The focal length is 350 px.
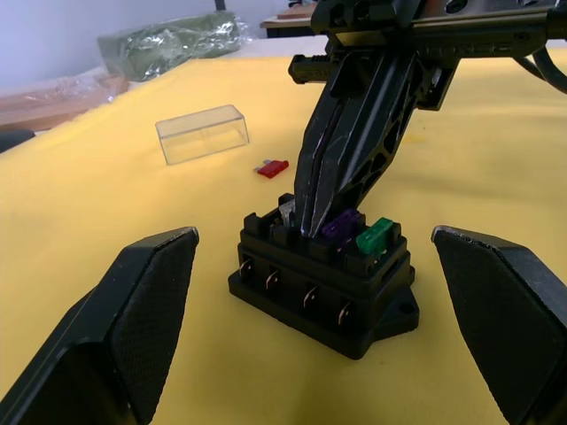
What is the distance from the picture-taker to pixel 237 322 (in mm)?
140

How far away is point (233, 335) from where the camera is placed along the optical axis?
135 millimetres

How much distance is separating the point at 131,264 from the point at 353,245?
76mm

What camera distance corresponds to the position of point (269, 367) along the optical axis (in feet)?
0.400

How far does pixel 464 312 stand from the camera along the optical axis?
0.087 metres

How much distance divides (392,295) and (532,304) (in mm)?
66

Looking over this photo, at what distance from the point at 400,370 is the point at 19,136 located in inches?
17.66

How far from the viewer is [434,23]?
0.116 metres

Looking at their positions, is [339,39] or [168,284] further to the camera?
[339,39]

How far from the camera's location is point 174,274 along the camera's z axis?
0.274ft

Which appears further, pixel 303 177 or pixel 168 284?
pixel 303 177

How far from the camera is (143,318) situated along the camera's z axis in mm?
67

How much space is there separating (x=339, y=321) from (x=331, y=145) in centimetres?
6.3

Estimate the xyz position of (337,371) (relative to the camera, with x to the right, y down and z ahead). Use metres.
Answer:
(0.017, 0.053, 0.117)

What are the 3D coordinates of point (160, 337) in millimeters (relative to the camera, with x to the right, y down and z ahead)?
(-26, 27, 74)

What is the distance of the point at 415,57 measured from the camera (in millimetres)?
126

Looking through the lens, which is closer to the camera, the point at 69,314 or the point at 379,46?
the point at 69,314

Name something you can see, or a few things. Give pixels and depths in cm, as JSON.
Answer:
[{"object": "cover", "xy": [202, 133], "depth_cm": 29.0}, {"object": "box", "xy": [324, 274], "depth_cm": 12.5}, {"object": "green fuse", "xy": [375, 236], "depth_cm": 12.1}, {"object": "red fuse", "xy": [271, 167], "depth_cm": 23.7}]
